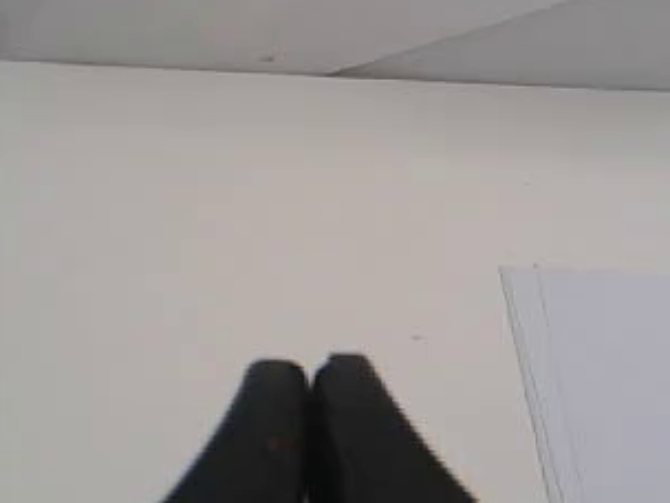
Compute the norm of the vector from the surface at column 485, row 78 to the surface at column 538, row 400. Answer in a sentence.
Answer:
They're about 28.3 cm apart.
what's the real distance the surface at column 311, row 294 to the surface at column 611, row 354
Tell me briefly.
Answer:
Estimated: 12.8 cm.
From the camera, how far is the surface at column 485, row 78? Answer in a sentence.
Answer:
The depth is 66.1 cm.
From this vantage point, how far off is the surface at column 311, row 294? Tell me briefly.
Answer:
Roughly 47.8 cm from the viewpoint.
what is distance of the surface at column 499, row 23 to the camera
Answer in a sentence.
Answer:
It's roughly 62.6 cm from the lens.
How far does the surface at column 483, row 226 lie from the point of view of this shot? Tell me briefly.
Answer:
About 53.6 cm.
